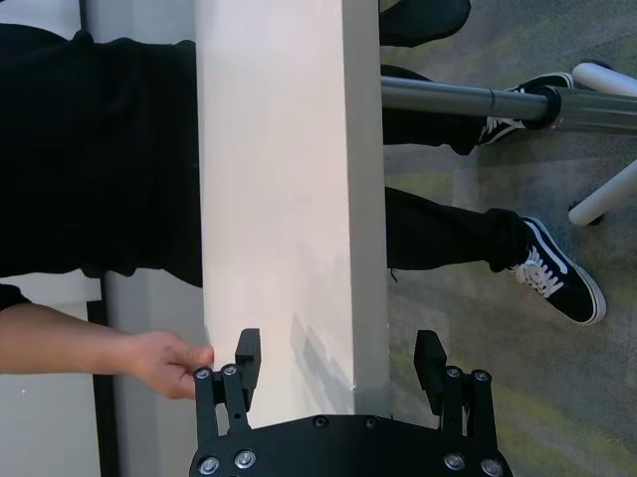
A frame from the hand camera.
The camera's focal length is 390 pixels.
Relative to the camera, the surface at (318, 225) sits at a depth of 17 centimetres.
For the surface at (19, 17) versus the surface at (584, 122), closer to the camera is the surface at (584, 122).
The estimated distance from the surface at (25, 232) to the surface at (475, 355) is 113 centimetres.
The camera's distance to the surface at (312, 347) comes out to 19 centimetres.
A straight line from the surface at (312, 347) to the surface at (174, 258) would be 48 centimetres long.
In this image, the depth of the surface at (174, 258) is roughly 61 centimetres.
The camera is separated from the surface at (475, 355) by 115 centimetres.
